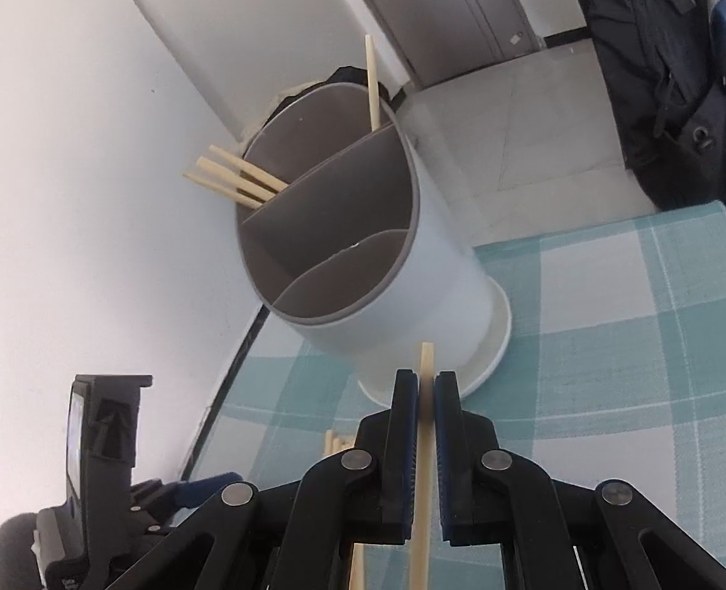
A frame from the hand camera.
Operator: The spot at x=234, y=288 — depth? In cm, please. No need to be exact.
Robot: 119 cm
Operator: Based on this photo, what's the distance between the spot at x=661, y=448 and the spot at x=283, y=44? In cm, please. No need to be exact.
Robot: 185 cm
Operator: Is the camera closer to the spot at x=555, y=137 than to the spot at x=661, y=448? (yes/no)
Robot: no
